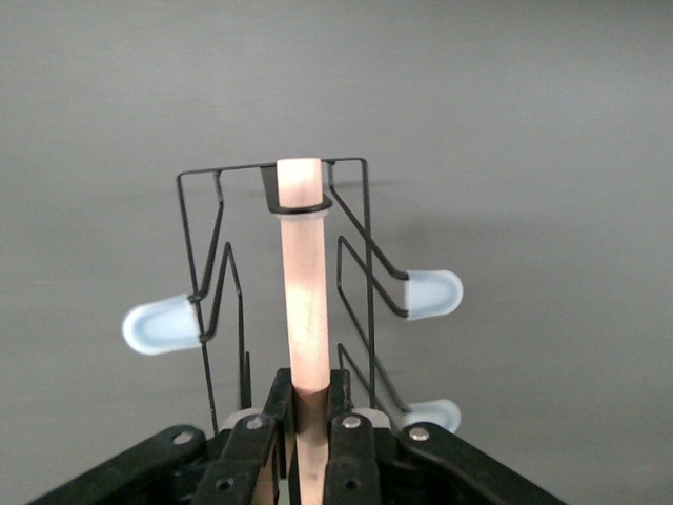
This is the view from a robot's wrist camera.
Camera distance of the wooden rod seen at column 303, row 285? Report lengths in millimeters. Format: JSON
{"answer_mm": 127}
Say the depth of the spot at pixel column 553, row 104. Report lengths in millimeters. Format: JSON
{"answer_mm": 447}
dist the spot at pixel column 596, row 399 to the wooden rod seen at column 303, row 285? Report lengths in millimeters. Format: JSON
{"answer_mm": 603}
Next, the distance between the spot at pixel column 288, row 288 and the spot at pixel column 292, row 189. Report lengths in millimeters. Format: JSON
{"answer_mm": 31}
